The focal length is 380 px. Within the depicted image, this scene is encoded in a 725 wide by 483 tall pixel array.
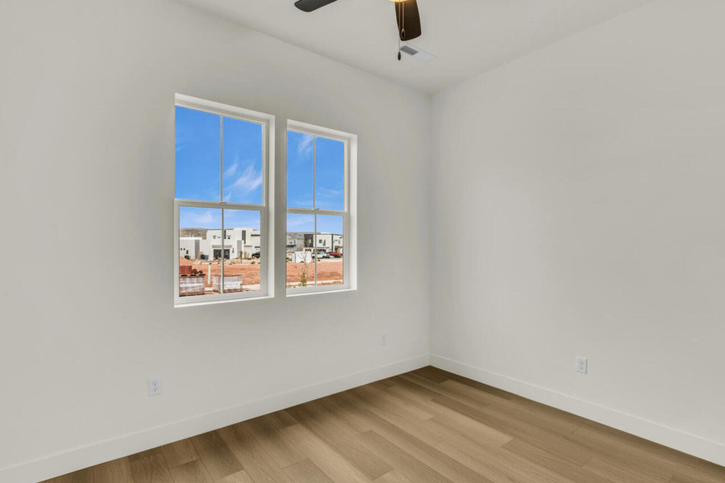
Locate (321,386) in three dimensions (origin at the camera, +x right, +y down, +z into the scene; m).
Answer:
(-0.34, 1.25, 3.25)

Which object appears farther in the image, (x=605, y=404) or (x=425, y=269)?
(x=425, y=269)

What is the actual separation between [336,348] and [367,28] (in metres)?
2.60

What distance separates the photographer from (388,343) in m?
3.77

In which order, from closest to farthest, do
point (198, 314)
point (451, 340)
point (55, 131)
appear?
point (55, 131) < point (198, 314) < point (451, 340)

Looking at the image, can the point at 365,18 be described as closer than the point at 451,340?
Yes

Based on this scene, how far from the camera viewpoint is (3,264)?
2041mm

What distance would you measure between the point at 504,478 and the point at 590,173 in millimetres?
2190

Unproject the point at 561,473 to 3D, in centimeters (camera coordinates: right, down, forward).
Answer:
(115, 134, 216)

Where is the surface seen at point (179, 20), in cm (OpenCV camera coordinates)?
(-122, -148, 262)

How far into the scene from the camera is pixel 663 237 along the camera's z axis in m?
2.50

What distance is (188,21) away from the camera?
265 centimetres

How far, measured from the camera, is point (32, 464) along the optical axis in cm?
209

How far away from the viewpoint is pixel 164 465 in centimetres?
226

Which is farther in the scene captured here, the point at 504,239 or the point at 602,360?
the point at 504,239

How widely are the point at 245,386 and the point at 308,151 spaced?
6.54 feet

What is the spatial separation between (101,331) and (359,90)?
2.77 m

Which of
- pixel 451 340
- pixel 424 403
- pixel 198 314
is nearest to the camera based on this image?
pixel 198 314

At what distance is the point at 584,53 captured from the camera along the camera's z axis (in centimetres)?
290

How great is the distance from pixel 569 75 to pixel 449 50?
97 centimetres

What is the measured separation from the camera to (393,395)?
3.31m

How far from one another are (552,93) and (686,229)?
142cm

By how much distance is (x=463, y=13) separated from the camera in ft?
8.86
